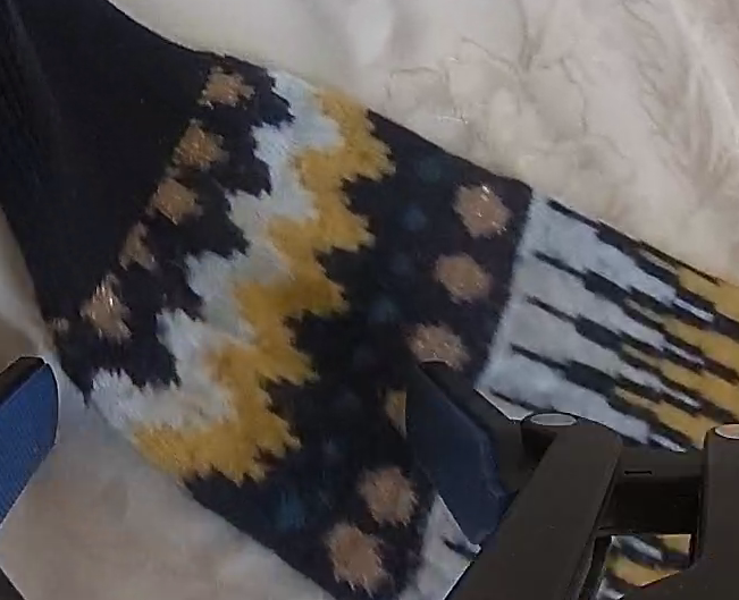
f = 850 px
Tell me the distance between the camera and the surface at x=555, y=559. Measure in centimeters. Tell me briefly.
Estimated at 7.7 cm.
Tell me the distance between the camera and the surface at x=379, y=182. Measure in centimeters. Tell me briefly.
Estimated at 18.3 cm.
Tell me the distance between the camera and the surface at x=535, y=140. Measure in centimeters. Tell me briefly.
Estimated at 20.3 cm.
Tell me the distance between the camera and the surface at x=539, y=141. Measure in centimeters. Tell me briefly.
Estimated at 20.3 cm.
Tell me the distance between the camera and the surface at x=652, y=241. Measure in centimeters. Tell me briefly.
Estimated at 20.7 cm.
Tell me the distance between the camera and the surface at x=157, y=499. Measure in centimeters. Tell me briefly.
Estimated at 14.6 cm.
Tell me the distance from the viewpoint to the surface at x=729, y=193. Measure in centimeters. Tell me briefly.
Its depth is about 22.5 cm.
